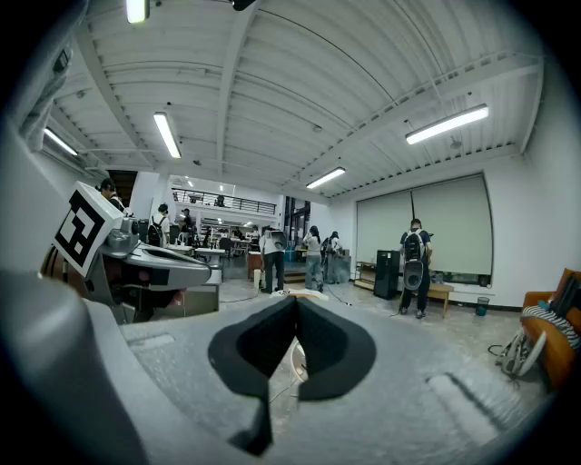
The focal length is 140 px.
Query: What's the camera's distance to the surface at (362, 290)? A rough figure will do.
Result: around 3.4 meters
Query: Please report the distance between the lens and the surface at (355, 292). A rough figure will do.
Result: around 3.2 meters
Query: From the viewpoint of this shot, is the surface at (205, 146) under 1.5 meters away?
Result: nope
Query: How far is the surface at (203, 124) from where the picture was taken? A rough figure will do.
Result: around 1.9 meters
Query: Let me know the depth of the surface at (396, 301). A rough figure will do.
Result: around 2.4 meters
